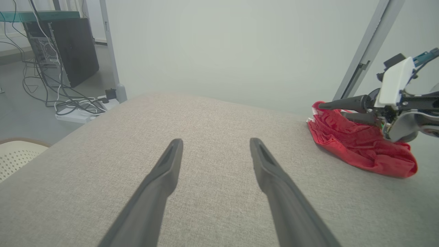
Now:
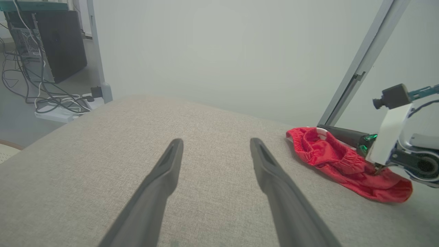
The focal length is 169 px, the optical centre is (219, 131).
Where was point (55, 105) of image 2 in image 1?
[73, 107]
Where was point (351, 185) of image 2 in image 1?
[354, 162]
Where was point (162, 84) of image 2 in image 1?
[172, 82]
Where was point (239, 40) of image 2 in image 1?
[245, 37]
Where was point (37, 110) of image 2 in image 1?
[57, 113]
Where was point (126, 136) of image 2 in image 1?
[149, 126]
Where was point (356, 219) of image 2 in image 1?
[358, 189]
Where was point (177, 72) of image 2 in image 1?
[187, 70]
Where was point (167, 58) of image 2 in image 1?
[177, 58]
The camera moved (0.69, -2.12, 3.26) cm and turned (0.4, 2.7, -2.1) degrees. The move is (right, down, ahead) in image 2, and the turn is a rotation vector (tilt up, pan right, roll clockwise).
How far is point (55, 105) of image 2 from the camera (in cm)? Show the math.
In image 1: (73, 107)
Lens distortion: too large to triangulate
Depth: about 94.8 cm
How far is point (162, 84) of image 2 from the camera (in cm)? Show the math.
In image 1: (172, 82)
Lens distortion: small
With the camera's turn undone = (172, 82) rotated by (-0.4, -2.7, 2.1) degrees = (165, 81)
Disparity in x = 165 - 162 = 3 px, too small to triangulate
Depth: about 71.3 cm
